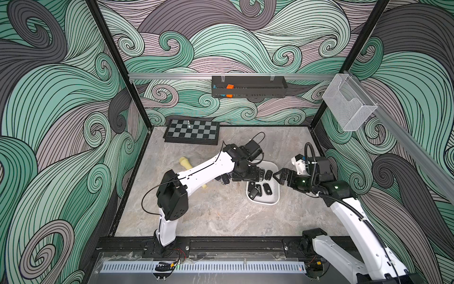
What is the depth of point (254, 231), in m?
0.80
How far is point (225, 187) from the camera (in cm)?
93.9
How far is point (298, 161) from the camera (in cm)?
70.1
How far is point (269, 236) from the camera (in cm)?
79.9
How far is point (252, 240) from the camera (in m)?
0.78
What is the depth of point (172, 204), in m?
0.47
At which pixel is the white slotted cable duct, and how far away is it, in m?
(301, 266), 0.711 m
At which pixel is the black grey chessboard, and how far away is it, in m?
(190, 131), 1.154 m
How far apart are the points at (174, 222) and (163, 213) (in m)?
0.07
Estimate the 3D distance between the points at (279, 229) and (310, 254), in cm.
14.9
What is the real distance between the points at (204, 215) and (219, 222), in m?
0.08
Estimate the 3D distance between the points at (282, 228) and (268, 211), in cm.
9.2
